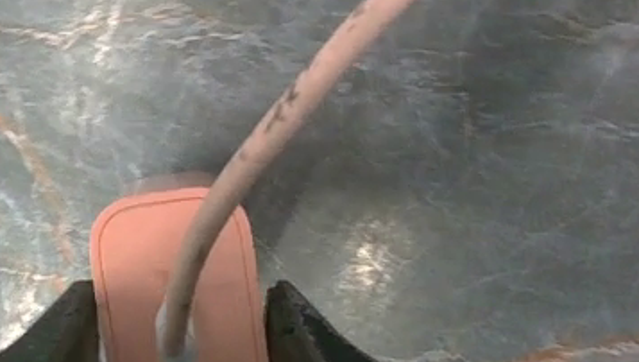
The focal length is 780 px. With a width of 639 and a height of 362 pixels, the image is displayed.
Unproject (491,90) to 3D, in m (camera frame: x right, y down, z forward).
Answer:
(0.033, -0.018, 0.162)

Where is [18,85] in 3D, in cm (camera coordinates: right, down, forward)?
(-7.2, -2.3, 17.6)

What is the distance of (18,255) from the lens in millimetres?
194

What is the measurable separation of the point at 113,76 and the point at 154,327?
6.7cm

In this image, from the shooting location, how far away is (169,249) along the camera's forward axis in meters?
0.131

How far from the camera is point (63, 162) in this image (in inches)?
7.18

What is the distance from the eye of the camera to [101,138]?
17.8cm

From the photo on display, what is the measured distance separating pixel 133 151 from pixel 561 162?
0.092 meters

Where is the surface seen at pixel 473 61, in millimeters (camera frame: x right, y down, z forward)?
(29, -23, 160)

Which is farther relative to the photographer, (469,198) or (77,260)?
(77,260)

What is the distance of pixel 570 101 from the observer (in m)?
0.160

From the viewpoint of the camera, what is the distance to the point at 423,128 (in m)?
0.166

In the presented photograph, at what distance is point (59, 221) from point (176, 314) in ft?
0.245

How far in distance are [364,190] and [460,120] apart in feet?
0.083

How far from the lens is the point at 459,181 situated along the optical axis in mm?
170

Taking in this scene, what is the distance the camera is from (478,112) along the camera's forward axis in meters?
0.164

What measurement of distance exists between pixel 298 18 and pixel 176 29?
0.087ft

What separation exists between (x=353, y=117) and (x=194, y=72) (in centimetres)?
3.6

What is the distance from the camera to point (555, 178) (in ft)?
0.546
